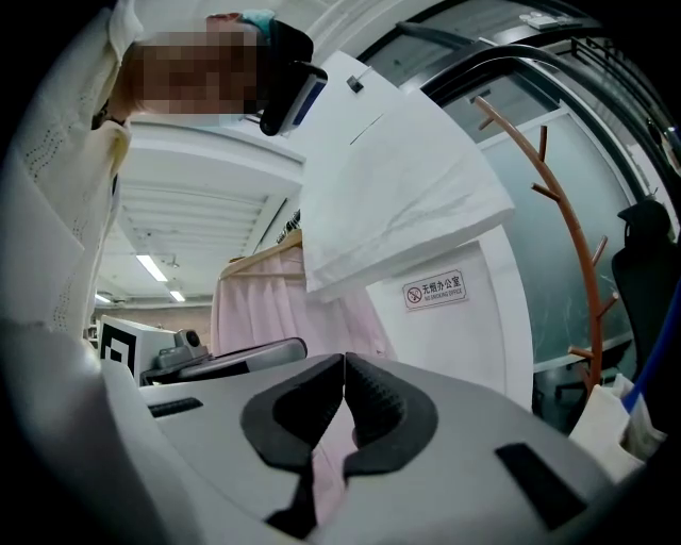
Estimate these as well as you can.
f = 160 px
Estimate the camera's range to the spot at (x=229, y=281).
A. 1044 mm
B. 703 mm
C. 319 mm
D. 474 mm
C

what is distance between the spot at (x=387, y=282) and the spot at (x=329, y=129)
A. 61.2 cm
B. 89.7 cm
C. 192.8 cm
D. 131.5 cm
D

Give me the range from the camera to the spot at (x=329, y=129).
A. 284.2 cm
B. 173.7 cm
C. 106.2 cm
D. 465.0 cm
C

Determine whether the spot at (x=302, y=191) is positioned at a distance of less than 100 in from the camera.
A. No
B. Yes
B

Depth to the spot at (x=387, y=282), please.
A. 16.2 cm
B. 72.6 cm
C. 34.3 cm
B

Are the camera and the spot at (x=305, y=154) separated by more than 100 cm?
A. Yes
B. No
A

